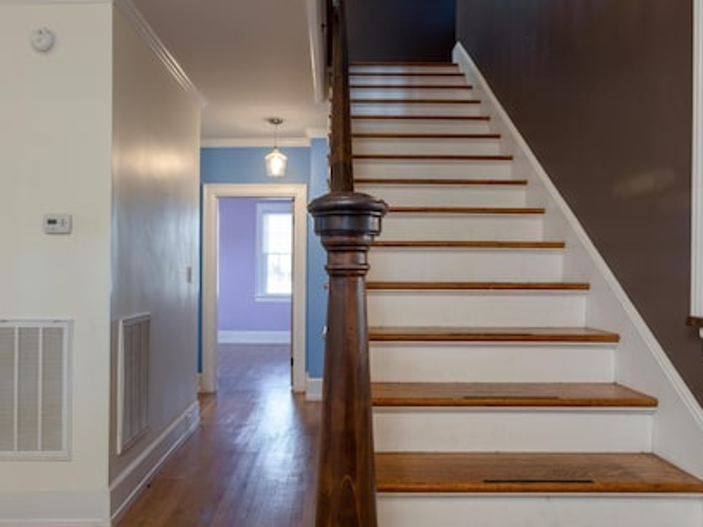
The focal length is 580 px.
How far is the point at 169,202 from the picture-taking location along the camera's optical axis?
3.88m

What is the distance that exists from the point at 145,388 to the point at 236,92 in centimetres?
223

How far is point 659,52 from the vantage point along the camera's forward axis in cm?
179

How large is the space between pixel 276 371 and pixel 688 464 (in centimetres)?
564

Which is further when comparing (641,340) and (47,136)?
(47,136)

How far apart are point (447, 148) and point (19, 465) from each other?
2.75 m

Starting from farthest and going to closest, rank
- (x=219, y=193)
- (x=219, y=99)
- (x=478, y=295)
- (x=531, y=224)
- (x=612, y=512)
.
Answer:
(x=219, y=193) > (x=219, y=99) > (x=531, y=224) > (x=478, y=295) > (x=612, y=512)

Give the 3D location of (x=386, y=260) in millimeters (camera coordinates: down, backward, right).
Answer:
(-11, -2515, 157)

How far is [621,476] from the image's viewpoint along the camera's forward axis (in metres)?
1.57

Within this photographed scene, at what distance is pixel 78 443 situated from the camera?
9.12 ft

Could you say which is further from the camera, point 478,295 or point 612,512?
point 478,295

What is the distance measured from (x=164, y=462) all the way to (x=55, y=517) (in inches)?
35.5

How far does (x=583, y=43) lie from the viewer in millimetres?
2407

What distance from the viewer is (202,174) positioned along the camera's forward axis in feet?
19.2

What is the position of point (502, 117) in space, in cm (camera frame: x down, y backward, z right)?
(-91, -359, 94)

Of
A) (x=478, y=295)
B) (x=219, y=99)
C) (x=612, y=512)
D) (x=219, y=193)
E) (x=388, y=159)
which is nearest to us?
(x=612, y=512)

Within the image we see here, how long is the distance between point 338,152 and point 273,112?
331cm

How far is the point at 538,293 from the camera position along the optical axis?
2.32 metres

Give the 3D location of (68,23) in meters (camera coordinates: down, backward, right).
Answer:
(-1.13, -2.82, -1.32)

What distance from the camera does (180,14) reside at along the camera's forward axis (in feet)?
10.1

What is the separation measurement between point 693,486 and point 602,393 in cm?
40

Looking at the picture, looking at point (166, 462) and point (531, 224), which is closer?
point (531, 224)

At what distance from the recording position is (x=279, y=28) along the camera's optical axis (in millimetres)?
3183
